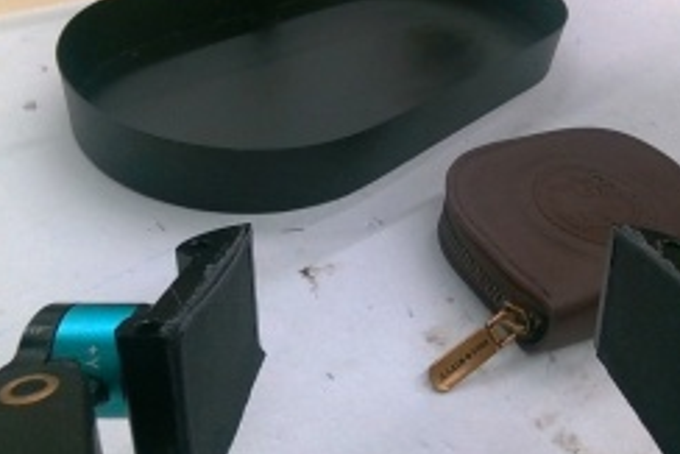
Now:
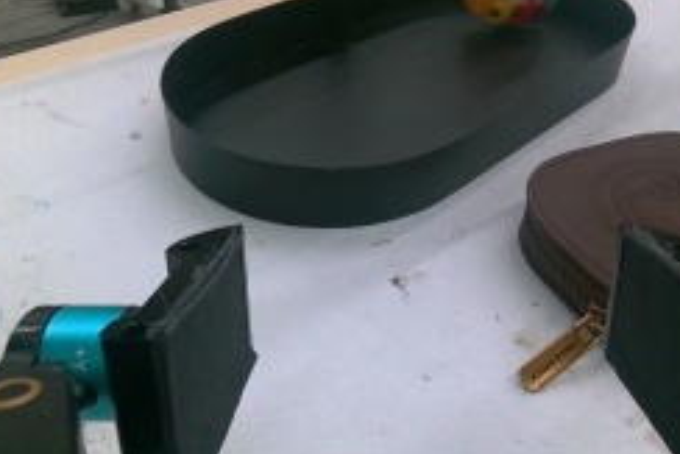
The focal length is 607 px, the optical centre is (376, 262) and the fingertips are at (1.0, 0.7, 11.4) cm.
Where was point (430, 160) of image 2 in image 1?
[352, 145]
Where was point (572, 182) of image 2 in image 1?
[493, 175]
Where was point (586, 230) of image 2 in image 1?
[504, 224]
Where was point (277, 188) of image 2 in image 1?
[185, 168]
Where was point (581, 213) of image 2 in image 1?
[499, 206]
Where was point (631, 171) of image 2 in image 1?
[553, 166]
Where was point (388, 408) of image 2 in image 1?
[287, 408]
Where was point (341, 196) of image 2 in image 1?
[251, 180]
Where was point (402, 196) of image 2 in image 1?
[320, 183]
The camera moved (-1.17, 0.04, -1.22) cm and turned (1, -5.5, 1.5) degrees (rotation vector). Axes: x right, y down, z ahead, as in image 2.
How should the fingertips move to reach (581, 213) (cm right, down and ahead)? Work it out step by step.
In image 1: (499, 206)
Lens distortion: small
With the camera's turn undone = (499, 206) rotated by (-1, 5.5, -1.5) degrees = (559, 211)
Disparity in x = 559 - 581 = -22 px
Pixels from centre = 559 - 376 = 183 px
Depth = (focal length * move right - pixels from centre * move ahead) / disparity = (607 * (-1.17) - 183 * (-1.22)) / (-22) = (-710.19 - (-223.26)) / (-22) = -486.93 / (-22) = 22.1 cm
Right of the camera = (x - centre x) * depth / focal length = (581 - 376) * 22.1 / 607 = 7.5 cm
Down from the camera = (y - centre y) * depth / focal length = (213 - 262) * 22.1 / 607 = -1.8 cm
Offset = (right, down, depth) - fingertips = (7.5, -1.8, 22.1) - (1.0, 0.7, 11.4) = (6.5, -2.5, 10.7) cm
Between the fingers? no
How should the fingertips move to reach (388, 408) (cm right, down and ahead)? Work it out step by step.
In image 1: (287, 408)
Lens distortion: small
With the camera's turn undone = (287, 408) rotated by (-1, 5.5, -1.5) degrees = (350, 419)
Disparity in x = 350 - 388 = -38 px
Pixels from centre = 350 - 376 = -26 px
Depth = (focal length * move right - pixels from centre * move ahead) / disparity = (607 * (-1.17) - (-26) * (-1.22)) / (-38) = (-710.19 - 31.72) / (-38) = -741.91 / (-38) = 19.5 cm
Right of the camera = (x - centre x) * depth / focal length = (388 - 376) * 19.5 / 607 = 0.4 cm
Down from the camera = (y - centre y) * depth / focal length = (408 - 262) * 19.5 / 607 = 4.7 cm
Offset = (right, down, depth) - fingertips = (0.4, 4.7, 19.5) - (1.0, 0.7, 11.4) = (-0.6, 4.0, 8.1) cm
Between the fingers? no
